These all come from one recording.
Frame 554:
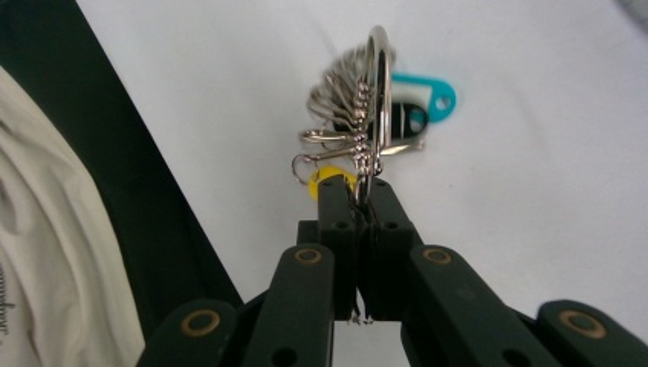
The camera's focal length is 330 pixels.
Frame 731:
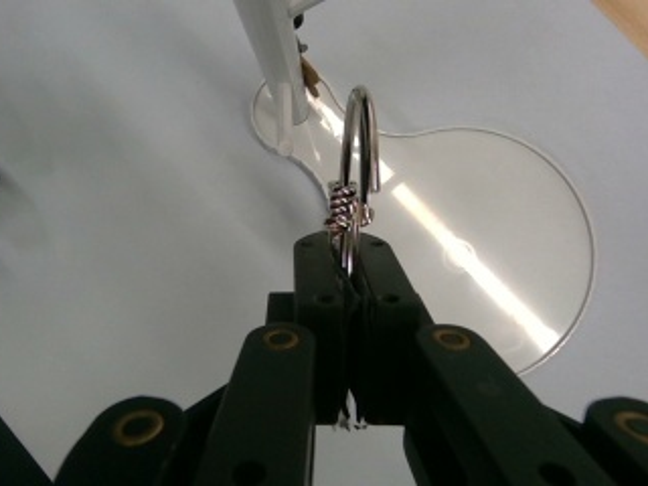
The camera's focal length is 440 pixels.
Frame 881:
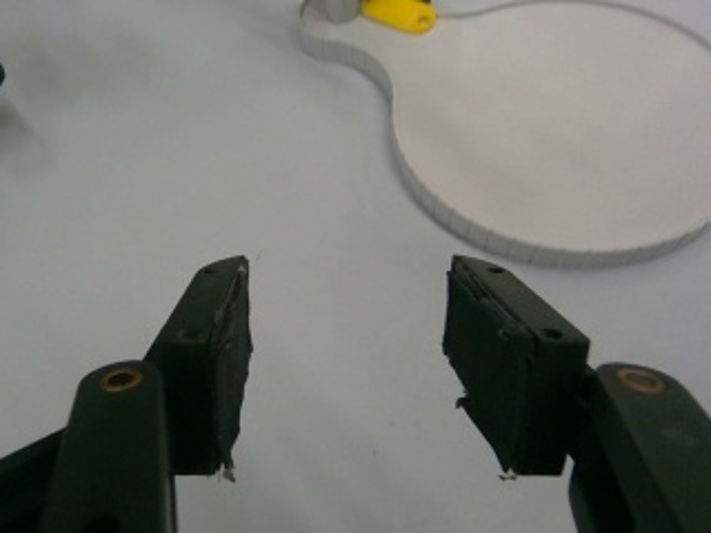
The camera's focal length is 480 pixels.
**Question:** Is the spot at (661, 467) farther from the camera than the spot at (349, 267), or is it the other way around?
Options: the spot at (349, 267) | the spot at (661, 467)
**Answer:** the spot at (349, 267)

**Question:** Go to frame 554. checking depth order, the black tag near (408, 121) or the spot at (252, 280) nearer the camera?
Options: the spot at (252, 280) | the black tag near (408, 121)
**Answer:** the black tag near (408, 121)

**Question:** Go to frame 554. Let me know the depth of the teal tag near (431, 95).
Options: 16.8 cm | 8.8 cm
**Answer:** 16.8 cm

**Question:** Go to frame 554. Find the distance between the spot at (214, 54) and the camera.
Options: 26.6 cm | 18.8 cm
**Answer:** 18.8 cm

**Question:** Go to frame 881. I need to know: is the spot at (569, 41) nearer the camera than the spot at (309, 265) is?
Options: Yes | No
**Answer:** No

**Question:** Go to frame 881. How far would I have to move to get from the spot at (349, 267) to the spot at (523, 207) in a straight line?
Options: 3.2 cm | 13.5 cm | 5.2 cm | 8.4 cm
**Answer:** 8.4 cm

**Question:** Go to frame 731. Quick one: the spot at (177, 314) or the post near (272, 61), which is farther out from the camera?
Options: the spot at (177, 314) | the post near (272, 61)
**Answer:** the spot at (177, 314)

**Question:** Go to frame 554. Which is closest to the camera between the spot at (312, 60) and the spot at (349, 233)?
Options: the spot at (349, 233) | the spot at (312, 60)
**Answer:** the spot at (349, 233)

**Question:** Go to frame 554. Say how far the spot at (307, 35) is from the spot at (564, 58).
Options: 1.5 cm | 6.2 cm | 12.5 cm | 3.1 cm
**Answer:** 12.5 cm

